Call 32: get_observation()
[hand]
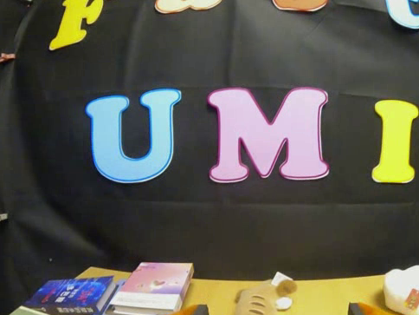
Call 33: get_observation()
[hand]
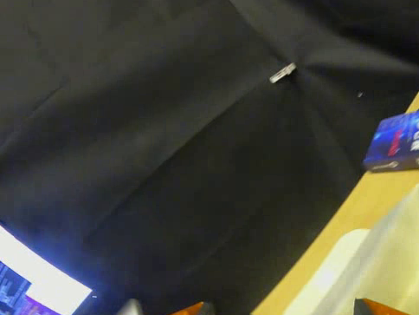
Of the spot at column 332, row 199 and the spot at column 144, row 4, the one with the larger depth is the spot at column 332, row 199.
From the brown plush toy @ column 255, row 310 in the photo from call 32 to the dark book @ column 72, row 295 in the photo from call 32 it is 49.3 centimeters.
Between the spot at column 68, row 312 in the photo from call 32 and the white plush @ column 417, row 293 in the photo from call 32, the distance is 82.2 centimeters.
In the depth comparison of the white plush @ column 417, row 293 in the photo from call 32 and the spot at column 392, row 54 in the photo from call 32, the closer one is the white plush @ column 417, row 293 in the photo from call 32.
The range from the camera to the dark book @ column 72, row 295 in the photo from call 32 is 62.1 centimeters.
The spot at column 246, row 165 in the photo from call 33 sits 91.7 centimeters from the camera.
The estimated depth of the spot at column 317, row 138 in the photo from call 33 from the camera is 99.4 centimeters.
